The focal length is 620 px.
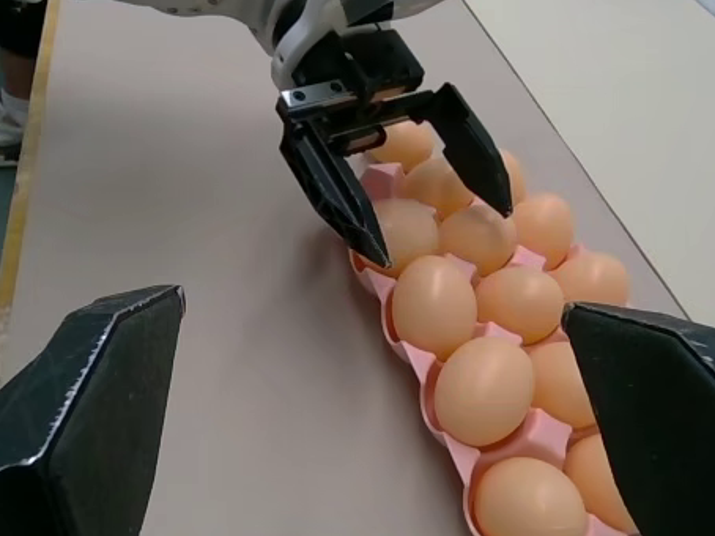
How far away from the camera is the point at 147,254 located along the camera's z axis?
31.7 centimetres

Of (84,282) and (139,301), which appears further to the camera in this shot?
(84,282)

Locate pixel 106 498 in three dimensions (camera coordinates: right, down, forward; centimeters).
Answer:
(-2.8, 2.5, 6.7)

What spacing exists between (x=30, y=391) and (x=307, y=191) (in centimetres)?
22.2

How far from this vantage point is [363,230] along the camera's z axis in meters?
0.265

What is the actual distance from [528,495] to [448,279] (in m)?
0.099

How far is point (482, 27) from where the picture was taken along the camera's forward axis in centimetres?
61.2

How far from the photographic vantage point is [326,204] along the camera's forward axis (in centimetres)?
27.2

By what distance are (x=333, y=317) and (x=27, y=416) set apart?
26.3 centimetres

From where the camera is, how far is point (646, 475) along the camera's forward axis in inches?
3.23

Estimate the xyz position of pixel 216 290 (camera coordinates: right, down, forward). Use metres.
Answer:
(-0.071, 0.011, 0.313)

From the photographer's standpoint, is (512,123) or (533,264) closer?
(533,264)

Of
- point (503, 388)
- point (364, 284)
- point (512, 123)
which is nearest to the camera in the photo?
point (503, 388)

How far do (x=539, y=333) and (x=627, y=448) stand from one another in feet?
0.711

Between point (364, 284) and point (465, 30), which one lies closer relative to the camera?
point (364, 284)

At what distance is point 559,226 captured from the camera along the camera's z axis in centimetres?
35.0

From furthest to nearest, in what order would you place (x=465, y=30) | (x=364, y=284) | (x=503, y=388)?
(x=465, y=30)
(x=364, y=284)
(x=503, y=388)

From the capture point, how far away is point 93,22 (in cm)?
45.9

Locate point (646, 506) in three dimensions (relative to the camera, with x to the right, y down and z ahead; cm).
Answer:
(3.8, 3.1, 8.2)

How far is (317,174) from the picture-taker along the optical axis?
0.269 m

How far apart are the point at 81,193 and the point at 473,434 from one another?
24.0 cm

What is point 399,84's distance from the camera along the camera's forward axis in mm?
292

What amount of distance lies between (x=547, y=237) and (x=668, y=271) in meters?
0.119
